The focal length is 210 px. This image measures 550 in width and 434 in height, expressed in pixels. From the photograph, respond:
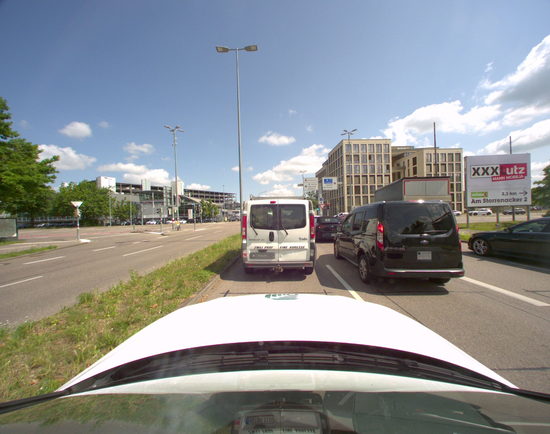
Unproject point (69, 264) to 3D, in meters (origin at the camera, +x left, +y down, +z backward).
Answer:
(8.00, 1.83, -7.86)

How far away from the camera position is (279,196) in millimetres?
5097

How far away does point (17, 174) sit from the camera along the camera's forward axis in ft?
60.1

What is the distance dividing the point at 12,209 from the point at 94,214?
20.3m

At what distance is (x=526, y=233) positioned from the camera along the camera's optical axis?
6.20m

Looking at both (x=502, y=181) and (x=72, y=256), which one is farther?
(x=502, y=181)

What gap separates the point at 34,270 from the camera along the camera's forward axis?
7061mm

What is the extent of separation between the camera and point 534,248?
5.92m

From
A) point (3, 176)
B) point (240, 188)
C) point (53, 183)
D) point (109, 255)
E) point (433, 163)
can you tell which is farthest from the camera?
point (433, 163)

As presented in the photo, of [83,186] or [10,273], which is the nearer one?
[10,273]

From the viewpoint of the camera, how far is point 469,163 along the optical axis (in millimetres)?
17138

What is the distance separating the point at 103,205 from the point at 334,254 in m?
67.2

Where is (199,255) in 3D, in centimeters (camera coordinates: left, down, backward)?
(274, 137, -715)

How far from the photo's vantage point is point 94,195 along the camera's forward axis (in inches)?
2214

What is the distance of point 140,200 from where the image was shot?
240ft

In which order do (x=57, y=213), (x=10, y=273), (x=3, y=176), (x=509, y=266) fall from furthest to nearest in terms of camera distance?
(x=57, y=213)
(x=3, y=176)
(x=10, y=273)
(x=509, y=266)

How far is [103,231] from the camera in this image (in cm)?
3532

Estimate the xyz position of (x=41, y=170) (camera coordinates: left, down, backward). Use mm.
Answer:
(24917, -4741, -21626)

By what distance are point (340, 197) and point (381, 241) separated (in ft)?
241

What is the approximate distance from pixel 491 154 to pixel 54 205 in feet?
262

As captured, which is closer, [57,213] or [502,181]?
[502,181]

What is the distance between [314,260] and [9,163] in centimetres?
3102

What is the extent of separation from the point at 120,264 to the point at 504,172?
26.6m
